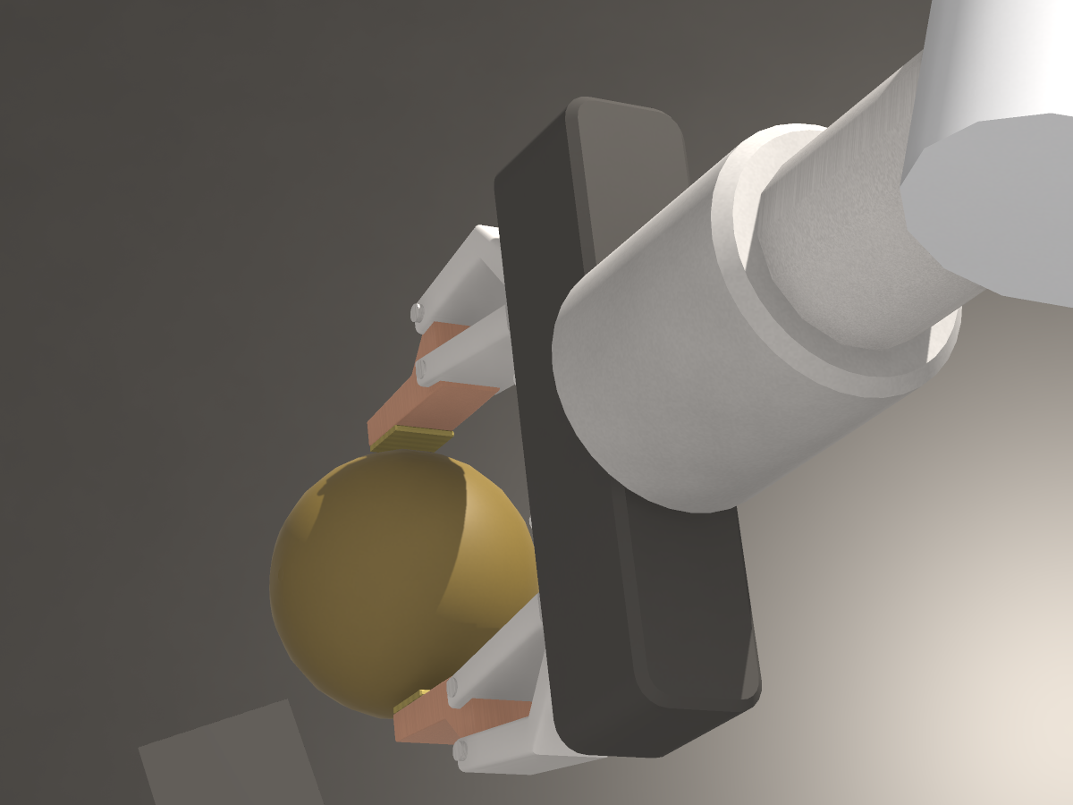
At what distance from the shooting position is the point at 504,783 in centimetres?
180.0

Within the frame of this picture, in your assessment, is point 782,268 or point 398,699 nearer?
point 782,268

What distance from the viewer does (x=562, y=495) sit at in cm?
58.6

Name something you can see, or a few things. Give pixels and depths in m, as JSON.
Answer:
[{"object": "ball", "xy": [397, 576], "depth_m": 0.648}]

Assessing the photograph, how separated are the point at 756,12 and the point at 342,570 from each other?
1530mm

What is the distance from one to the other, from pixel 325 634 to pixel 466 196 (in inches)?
55.18

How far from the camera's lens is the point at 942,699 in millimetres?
1828

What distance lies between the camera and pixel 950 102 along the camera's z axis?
453 millimetres

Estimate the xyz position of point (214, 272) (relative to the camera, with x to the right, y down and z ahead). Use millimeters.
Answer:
(-235, -95, 2008)

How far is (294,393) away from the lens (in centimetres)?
195.4

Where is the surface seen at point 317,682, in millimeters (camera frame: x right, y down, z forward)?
(-53, 68, 669)

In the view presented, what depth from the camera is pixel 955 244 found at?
47.4 centimetres

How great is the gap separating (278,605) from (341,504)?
0.099 feet

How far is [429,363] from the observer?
65.7 cm

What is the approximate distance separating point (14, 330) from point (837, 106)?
0.634m

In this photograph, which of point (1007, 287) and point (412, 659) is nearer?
point (1007, 287)

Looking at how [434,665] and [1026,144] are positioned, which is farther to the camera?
[434,665]

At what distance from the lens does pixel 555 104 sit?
2084mm
